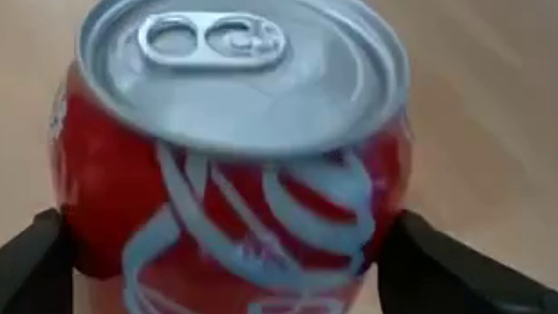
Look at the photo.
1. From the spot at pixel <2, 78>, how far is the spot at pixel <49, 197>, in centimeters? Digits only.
8.2
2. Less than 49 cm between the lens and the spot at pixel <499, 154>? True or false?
True.
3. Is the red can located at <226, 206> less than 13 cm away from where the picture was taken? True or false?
True.
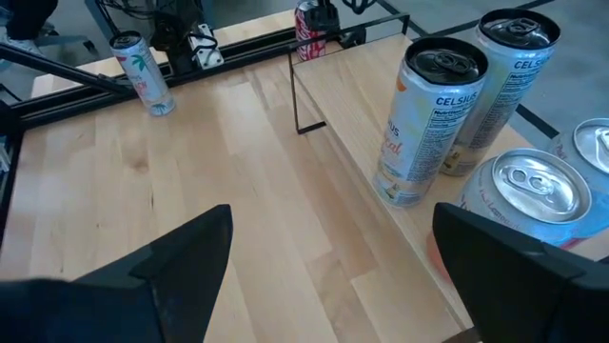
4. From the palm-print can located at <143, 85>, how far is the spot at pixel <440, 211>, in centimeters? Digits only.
60.2
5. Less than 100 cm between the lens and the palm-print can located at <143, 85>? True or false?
True.
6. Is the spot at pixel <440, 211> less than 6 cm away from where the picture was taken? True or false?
False.
